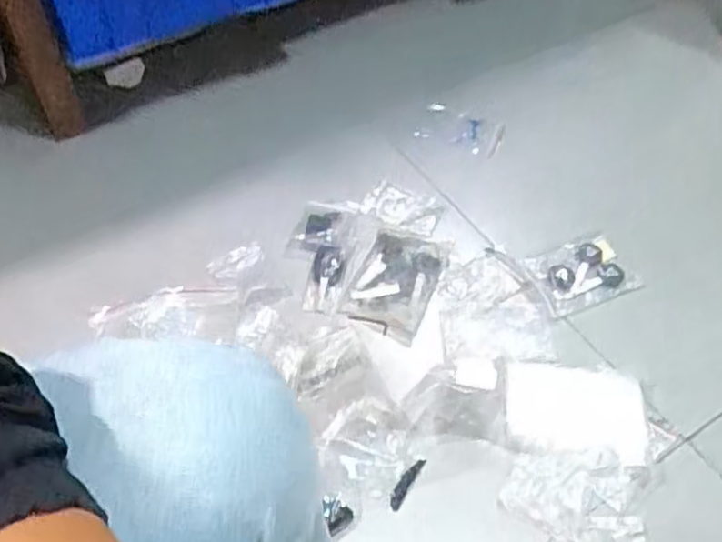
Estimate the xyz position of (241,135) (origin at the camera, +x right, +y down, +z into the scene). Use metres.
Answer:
(-0.183, -0.208, 1.090)

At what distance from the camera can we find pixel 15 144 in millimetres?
1067

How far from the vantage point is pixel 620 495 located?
27.39 inches

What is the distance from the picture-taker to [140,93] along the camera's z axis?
1043mm

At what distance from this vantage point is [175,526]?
0.728ft

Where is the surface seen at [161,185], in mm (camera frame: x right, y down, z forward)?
(-330, -141, 1179)

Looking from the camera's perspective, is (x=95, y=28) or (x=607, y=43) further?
(x=607, y=43)

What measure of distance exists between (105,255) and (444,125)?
681 millimetres

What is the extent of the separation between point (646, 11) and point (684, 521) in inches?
32.71

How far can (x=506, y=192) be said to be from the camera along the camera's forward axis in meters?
1.159

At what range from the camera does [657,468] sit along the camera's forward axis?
719mm

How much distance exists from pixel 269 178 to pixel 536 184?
0.442m

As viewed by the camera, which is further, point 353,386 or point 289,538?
point 353,386

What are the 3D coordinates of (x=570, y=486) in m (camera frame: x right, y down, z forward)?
(0.204, 0.211, 0.695)

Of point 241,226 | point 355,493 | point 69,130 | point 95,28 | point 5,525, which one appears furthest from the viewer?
point 241,226

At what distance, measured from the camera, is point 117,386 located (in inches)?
9.53

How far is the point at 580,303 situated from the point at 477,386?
0.220m

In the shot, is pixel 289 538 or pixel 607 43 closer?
pixel 289 538

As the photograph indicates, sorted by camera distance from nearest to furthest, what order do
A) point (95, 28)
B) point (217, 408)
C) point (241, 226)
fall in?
point (217, 408)
point (95, 28)
point (241, 226)

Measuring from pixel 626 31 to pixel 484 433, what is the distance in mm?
733

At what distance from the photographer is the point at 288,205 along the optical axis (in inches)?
49.92

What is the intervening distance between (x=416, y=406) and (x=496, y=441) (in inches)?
3.45

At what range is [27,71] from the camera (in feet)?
3.139
